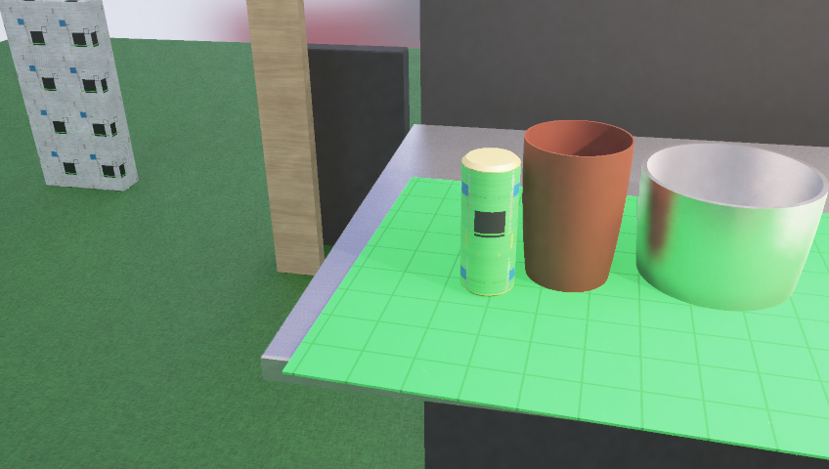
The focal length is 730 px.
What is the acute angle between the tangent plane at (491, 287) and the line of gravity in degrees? 0 deg.
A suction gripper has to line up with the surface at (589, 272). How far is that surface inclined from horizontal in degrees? 84 deg.
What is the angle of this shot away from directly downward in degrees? 63 deg.
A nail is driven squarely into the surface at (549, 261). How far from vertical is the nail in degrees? 84 deg.
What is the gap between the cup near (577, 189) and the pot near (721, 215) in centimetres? 1.6 centimeters.
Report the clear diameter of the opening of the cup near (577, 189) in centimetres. 9.7 centimeters.
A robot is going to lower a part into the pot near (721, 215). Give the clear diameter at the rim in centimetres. 15.4 centimeters.
